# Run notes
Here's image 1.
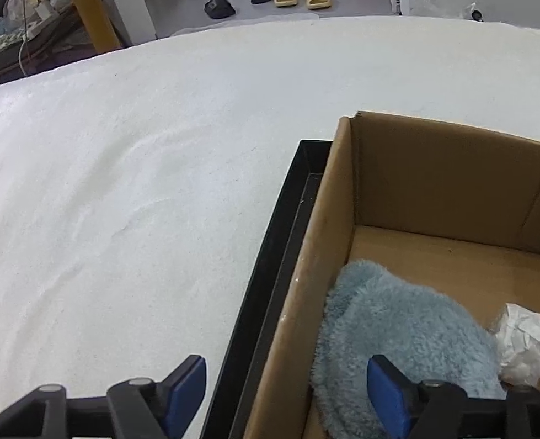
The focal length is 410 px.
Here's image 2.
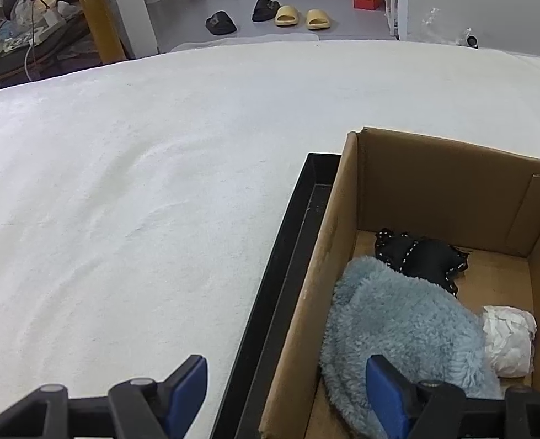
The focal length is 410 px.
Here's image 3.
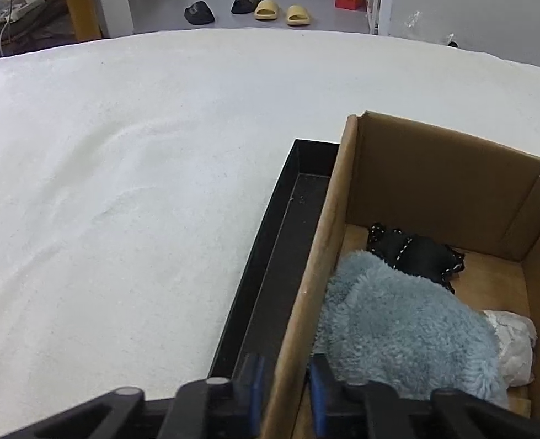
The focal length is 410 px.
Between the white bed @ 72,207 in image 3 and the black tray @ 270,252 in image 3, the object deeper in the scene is the white bed.
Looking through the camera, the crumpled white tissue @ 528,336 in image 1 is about 0.19 m away.
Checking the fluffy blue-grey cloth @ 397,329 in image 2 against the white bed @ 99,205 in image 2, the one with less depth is the fluffy blue-grey cloth.
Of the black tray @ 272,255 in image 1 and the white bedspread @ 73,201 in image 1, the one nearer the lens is the black tray.
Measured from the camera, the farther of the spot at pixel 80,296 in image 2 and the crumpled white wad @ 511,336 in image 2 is the spot at pixel 80,296 in image 2.
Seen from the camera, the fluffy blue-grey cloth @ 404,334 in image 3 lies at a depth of 0.17 m.
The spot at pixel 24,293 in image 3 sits 0.29 m from the camera.
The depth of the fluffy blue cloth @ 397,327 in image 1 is 0.17 m.
